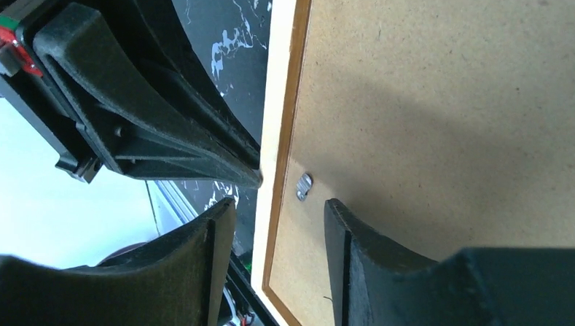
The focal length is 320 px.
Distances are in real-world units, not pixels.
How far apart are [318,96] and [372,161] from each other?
0.038m

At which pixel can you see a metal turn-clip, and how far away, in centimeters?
(303, 186), 17.1 centimeters

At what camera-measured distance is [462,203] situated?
10.4 cm

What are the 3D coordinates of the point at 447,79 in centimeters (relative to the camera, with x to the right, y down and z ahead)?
(4.9, -2.6, 9.5)

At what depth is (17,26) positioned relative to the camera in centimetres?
9.9

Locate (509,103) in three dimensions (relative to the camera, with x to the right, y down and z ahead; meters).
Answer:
(0.060, -0.016, 0.084)

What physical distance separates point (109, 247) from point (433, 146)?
70.2 cm

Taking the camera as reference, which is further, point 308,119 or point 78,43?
point 308,119

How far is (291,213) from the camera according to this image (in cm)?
19.4

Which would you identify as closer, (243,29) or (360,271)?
(360,271)

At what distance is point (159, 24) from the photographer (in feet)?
0.447

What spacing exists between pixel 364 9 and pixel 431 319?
100 millimetres

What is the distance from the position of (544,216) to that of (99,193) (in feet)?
2.052

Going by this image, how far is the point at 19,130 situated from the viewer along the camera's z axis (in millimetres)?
428

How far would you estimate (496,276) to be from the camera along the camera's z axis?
31mm

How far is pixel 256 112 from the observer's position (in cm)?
20.7

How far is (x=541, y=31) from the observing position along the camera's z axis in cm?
7.4

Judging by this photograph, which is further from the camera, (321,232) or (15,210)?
(15,210)
